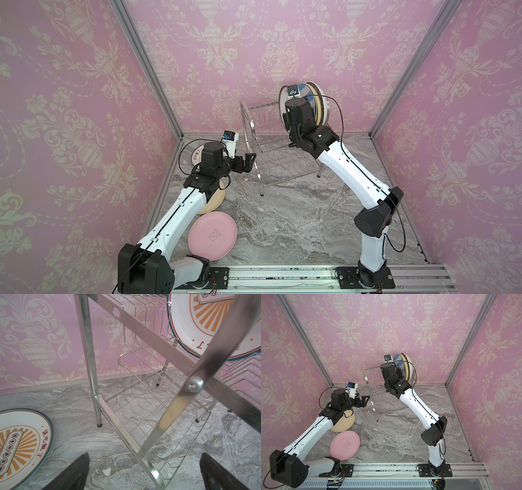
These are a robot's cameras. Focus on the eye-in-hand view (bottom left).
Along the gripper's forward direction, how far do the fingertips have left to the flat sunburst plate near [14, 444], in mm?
approximately 140 mm
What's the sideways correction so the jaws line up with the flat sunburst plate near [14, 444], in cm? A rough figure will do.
left by 33 cm
